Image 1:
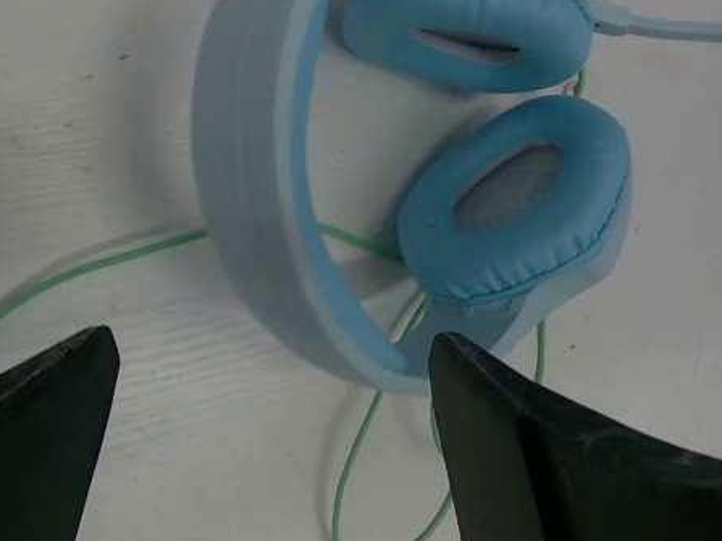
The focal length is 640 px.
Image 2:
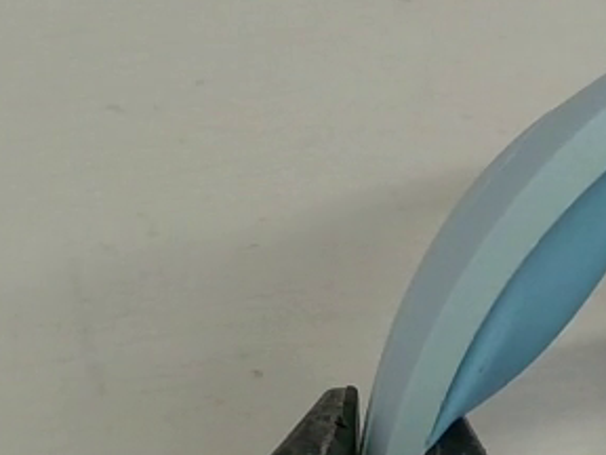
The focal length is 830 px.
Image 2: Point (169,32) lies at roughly 0.363 m from the camera.
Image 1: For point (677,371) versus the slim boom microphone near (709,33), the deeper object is point (677,371).
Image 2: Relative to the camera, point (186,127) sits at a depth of 0.344 m.
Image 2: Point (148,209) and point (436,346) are 0.238 m apart.
